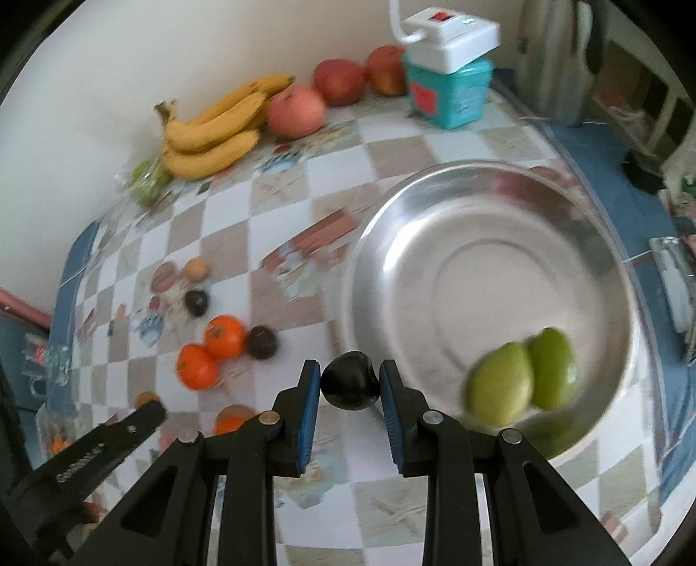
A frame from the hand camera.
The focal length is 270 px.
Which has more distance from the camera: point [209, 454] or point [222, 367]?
Point [222, 367].
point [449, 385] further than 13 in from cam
No.
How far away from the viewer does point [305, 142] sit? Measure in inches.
11 in.
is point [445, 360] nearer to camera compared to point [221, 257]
Yes.
